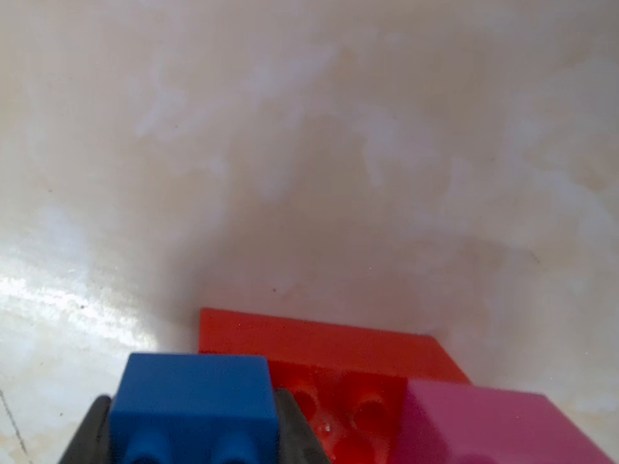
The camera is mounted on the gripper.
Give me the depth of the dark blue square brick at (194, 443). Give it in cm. 7.5
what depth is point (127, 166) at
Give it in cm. 10.3
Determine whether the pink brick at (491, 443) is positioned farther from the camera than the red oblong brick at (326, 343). no
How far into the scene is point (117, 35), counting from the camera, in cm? 9.3
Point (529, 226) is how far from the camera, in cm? 13.1
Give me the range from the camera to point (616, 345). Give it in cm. 14.6
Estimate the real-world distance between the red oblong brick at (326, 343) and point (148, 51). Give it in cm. 8.1
